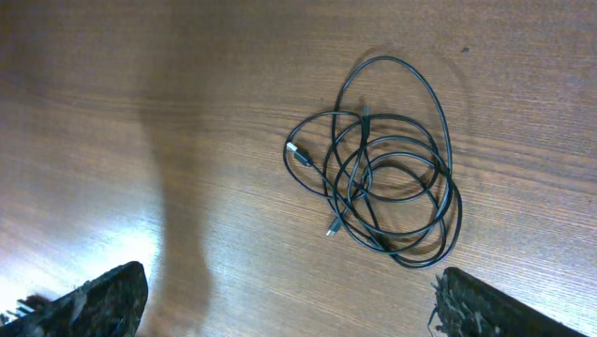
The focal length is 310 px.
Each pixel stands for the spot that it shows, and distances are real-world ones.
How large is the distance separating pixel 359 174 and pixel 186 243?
9.32 inches

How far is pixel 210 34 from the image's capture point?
372 mm

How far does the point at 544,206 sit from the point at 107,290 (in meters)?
0.311

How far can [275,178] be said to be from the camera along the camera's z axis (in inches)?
13.49

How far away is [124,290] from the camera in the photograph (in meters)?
0.083

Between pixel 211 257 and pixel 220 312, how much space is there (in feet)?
0.220

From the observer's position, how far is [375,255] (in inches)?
11.98

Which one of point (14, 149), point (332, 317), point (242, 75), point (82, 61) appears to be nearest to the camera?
point (332, 317)

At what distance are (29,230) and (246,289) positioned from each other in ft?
1.380

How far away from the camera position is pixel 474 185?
0.273m

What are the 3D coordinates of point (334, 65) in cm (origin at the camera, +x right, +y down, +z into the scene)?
(3.7, -10.8, 31.8)

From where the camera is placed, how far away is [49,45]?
1.583ft

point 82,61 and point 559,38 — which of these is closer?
point 559,38

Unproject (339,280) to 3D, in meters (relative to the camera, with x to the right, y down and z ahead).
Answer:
(0.043, 0.116, 0.317)

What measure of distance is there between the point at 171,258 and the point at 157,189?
0.093 m

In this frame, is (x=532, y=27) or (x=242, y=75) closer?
(x=532, y=27)

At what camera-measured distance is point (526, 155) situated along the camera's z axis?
259 millimetres

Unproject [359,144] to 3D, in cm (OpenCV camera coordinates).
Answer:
(6.2, -2.5, 30.9)

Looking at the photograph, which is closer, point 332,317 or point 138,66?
point 332,317

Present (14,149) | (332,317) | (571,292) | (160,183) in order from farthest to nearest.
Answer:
(14,149) > (160,183) > (332,317) > (571,292)

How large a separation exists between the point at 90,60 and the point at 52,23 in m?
0.113

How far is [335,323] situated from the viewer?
1.048ft

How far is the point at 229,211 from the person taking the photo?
36.4cm
